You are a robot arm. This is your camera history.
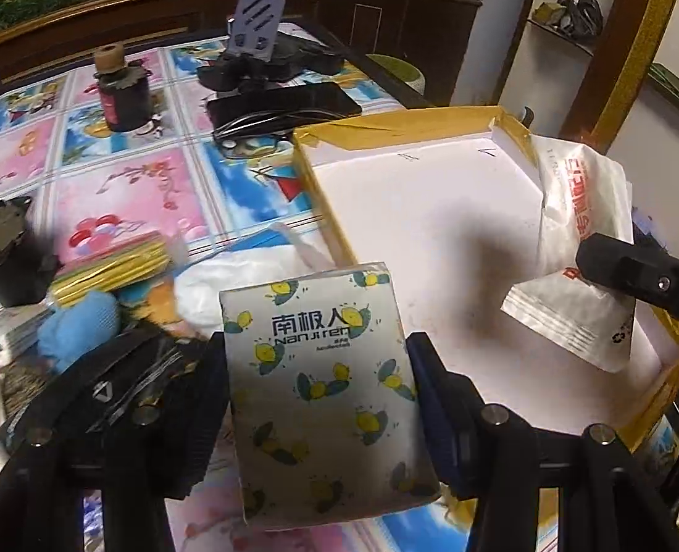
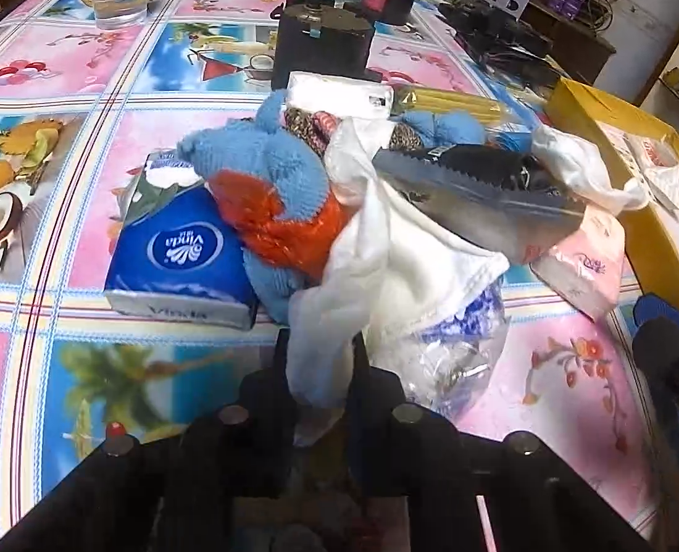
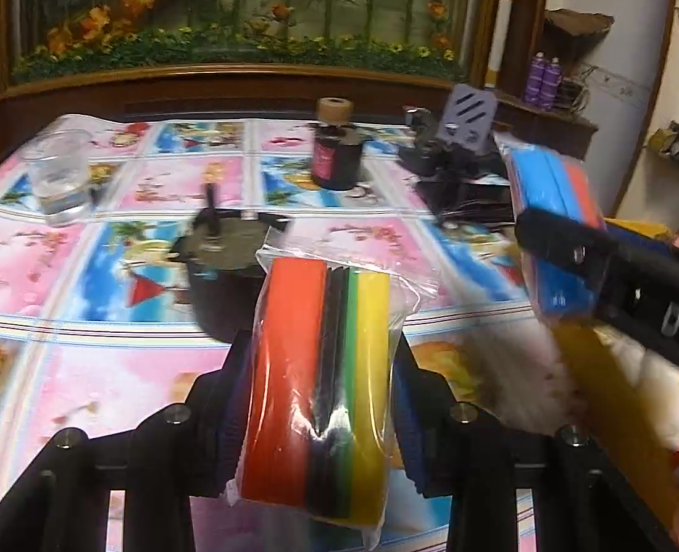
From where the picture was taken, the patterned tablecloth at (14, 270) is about 22.9 centimetres away.
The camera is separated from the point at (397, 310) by 12.3 centimetres.
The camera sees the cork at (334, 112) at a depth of 35.5 centimetres.
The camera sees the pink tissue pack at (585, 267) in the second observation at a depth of 17.2 centimetres.
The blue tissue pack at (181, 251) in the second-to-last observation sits 12.3 centimetres from the camera.
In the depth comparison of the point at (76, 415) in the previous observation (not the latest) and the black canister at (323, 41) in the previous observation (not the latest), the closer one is the point at (76, 415) in the previous observation (not the latest).
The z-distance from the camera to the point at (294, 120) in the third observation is 58.4 centimetres.
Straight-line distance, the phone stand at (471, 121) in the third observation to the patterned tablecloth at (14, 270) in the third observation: 49.6 centimetres.
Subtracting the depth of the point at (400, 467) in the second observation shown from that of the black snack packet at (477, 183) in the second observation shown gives 4.6 centimetres.
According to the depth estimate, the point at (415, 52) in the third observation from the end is 133.1 centimetres from the camera.
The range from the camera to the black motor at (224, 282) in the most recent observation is 19.3 centimetres.
